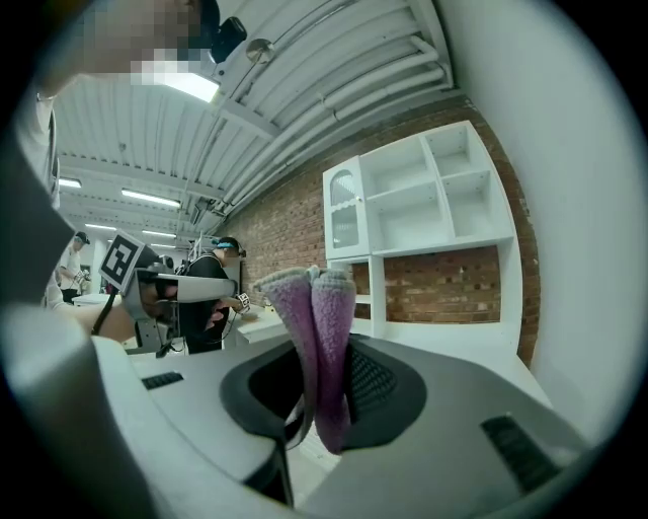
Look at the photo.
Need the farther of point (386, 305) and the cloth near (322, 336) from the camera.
That's point (386, 305).
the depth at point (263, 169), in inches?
Close to 70.3 inches.
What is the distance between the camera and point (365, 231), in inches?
It's roughly 32.6 inches from the lens.
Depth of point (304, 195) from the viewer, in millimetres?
I'd estimate 1663 millimetres.
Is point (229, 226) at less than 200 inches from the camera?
yes
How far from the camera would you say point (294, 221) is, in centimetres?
Point (294, 221) sits about 173.3 centimetres away.
